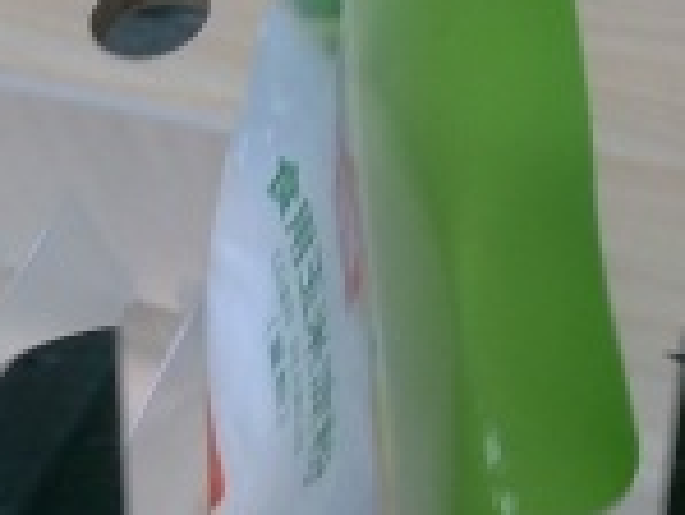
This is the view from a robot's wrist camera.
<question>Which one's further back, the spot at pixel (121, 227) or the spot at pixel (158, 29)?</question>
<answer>the spot at pixel (158, 29)</answer>
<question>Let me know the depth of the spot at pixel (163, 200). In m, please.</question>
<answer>0.289 m</answer>
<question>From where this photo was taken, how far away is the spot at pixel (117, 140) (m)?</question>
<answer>0.273 m</answer>
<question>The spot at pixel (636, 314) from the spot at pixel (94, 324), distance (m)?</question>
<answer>0.175 m</answer>
